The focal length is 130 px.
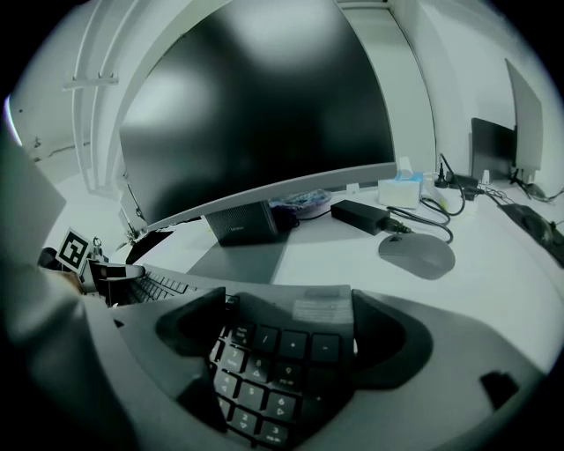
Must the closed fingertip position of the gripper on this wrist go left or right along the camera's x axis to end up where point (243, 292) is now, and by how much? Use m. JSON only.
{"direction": "left", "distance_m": 0.027}

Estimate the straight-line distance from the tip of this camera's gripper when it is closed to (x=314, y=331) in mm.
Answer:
47

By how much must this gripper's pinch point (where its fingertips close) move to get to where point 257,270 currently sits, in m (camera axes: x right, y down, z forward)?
(-0.037, 0.026, 0.108)

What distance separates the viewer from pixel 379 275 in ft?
0.491

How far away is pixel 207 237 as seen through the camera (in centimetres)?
43.5

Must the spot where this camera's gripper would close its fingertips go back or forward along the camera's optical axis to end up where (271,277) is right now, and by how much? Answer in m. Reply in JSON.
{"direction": "forward", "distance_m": 0.088}

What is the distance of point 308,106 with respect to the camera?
0.330 ft

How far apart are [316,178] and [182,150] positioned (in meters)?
0.192

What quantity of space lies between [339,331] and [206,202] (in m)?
0.215

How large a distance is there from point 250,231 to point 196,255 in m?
0.193

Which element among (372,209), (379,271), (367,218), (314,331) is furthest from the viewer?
(372,209)

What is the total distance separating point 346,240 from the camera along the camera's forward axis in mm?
232

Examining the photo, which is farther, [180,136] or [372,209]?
[372,209]

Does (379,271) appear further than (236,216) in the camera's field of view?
No

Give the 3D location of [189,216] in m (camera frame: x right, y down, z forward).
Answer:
(-0.163, -0.013, 0.204)

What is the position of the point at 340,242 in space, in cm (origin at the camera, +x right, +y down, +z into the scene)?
(10.4, 3.5, 23.3)

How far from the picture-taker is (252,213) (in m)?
0.262

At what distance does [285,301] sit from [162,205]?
297mm

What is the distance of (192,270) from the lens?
0.836 feet

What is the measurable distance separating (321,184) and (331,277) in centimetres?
12.7

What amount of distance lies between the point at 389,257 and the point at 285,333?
0.174 m

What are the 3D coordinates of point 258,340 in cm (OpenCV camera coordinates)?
(-1.7, 7.9, 7.2)

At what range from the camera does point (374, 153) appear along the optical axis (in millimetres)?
105

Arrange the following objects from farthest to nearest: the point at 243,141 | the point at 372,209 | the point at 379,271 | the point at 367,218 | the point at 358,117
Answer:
the point at 372,209 → the point at 367,218 → the point at 379,271 → the point at 243,141 → the point at 358,117

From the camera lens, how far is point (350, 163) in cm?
11.6

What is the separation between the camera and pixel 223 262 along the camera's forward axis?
0.257 m

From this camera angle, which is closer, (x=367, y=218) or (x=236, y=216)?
(x=367, y=218)
